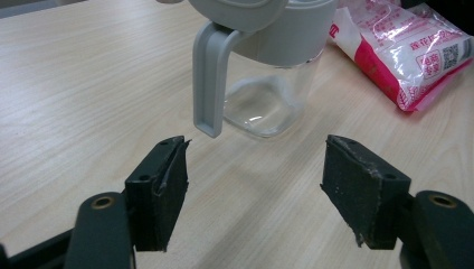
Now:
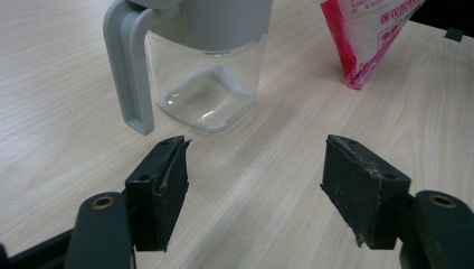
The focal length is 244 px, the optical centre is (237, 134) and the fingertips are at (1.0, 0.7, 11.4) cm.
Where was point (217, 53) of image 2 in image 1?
[279, 67]
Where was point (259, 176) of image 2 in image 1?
[312, 179]
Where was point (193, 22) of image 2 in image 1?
[266, 41]
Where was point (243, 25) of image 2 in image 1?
[305, 44]
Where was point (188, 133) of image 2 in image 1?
[244, 137]
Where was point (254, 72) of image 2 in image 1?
[306, 84]
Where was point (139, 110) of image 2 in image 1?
[212, 115]
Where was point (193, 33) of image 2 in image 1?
[265, 50]
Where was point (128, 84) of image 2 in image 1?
[205, 93]
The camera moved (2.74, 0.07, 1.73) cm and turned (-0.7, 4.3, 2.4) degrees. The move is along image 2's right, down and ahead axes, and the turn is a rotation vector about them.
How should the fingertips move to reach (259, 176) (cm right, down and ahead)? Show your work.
In image 1: (312, 179)
Lens distortion: small
Without the rotation = (312, 179) rotated by (0.7, -4.3, -2.4) degrees = (294, 172)
Parallax in x = 294 - 259 = 35 px
Pixels from centre = 294 - 237 = 57 px
Depth = (focal length * move right - pixels from centre * move ahead) / parallax = (244 * 2.74 - 57 * 1.73) / 35 = (668.56 - 98.61) / 35 = 569.95 / 35 = 16.3 cm
Right of the camera = (x - centre x) * depth / focal length = (259 - 237) * 16.3 / 244 = 1.5 cm
Down from the camera = (y - centre y) * depth / focal length = (176 - 134) * 16.3 / 244 = 2.8 cm
Offset = (right, down, depth) - fingertips = (1.5, 2.8, 16.3) - (1.0, 0.7, 11.4) = (0.5, 2.1, 4.9) cm
If I closed now, would that point be between the fingertips? no
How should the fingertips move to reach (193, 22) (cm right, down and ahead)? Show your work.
In image 1: (266, 41)
Lens distortion: small
Without the rotation = (266, 41) rotated by (0.7, -4.3, -2.4) degrees = (244, 37)
Parallax in x = 244 - 193 = 51 px
Pixels from centre = 244 - 237 = 7 px
Depth = (focal length * move right - pixels from centre * move ahead) / parallax = (244 * 2.74 - 7 * 1.73) / 51 = (668.56 - 12.11) / 51 = 656.45 / 51 = 12.9 cm
Right of the camera = (x - centre x) * depth / focal length = (193 - 237) * 12.9 / 244 = -2.3 cm
Down from the camera = (y - centre y) * depth / focal length = (22 - 134) * 12.9 / 244 = -5.9 cm
Offset = (right, down, depth) - fingertips = (-2.3, -5.9, 12.9) - (1.0, 0.7, 11.4) = (-3.3, -6.6, 1.5) cm
If I closed now, would that point be between the fingertips? no
